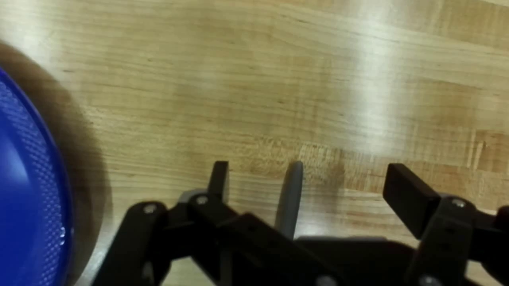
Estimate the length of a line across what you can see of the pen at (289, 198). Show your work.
Actual size ≈ 1.3 cm
Edge pixels: (279, 197), (300, 201)
Size in the image = √((300 - 279)² + (201 - 197)²) = 21 px
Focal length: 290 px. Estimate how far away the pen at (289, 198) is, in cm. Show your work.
Depth = focal length · actual size / size in the image = 290 · 1.3 / 21 = 18.0 cm
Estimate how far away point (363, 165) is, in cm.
19.0
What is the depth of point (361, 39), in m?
0.180
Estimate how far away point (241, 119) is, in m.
0.180
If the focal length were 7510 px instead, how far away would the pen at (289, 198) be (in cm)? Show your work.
Depth = focal length · actual size / size in the image = 7510 · 1.3 / 21 = 464.9 cm
